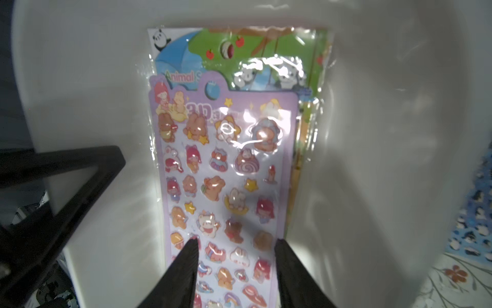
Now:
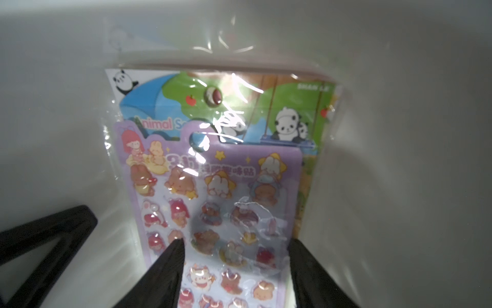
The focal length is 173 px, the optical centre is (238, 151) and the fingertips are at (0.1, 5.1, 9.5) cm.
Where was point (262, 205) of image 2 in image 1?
[262, 150]
